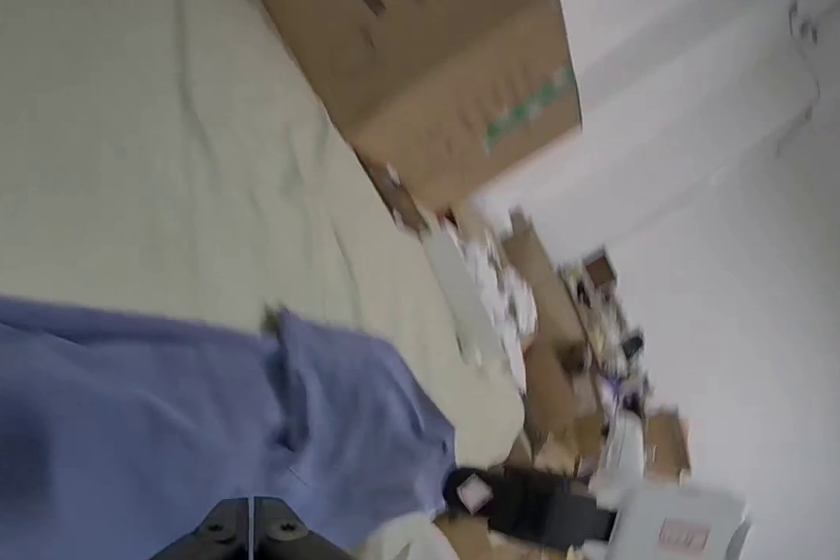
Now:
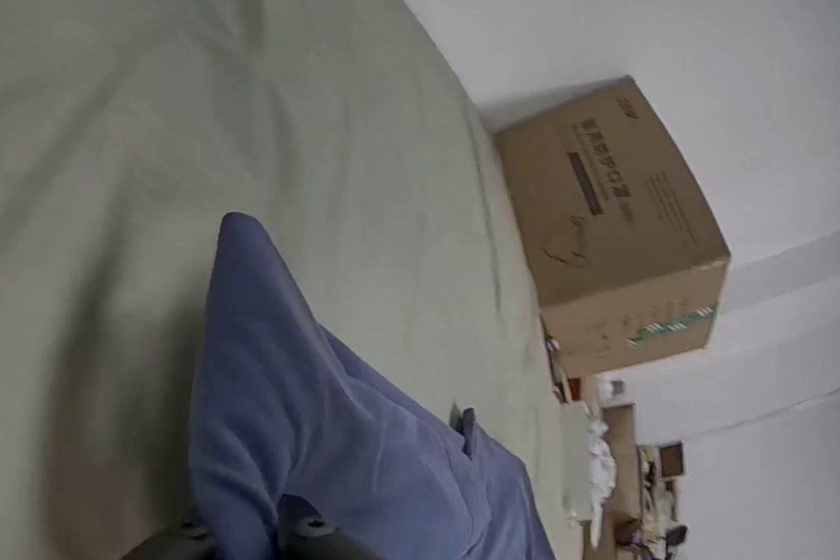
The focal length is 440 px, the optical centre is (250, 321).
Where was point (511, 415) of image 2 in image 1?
[259, 249]
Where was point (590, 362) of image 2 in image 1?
[450, 186]
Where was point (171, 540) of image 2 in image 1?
on the gripper
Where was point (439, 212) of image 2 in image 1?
[22, 29]
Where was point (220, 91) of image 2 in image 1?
out of view
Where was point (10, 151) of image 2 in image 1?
out of view
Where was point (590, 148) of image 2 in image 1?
out of view
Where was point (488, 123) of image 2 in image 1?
out of view
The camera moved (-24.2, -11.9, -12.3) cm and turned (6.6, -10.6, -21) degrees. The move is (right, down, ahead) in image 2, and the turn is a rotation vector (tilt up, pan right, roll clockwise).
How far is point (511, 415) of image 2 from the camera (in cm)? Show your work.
Same point in image 1: (259, 249)
Lens distortion: too large to triangulate
Depth by eye ≈ 48.5 cm
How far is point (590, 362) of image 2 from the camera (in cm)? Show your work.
Same point in image 1: (450, 186)
Lens distortion: too large to triangulate
Depth by eye ≈ 102.4 cm
